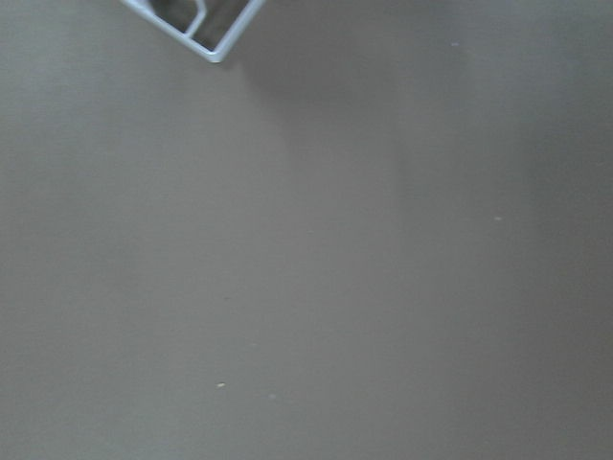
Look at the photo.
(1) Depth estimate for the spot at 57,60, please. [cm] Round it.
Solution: I'd estimate 35 cm.
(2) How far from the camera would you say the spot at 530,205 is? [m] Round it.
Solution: Around 0.34 m.
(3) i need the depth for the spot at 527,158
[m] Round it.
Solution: Maybe 0.35 m.
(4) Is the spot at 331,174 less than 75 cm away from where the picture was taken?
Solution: yes
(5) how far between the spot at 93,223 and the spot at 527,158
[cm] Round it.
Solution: Estimated: 34 cm.
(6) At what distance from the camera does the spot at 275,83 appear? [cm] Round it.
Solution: Depth: 35 cm.
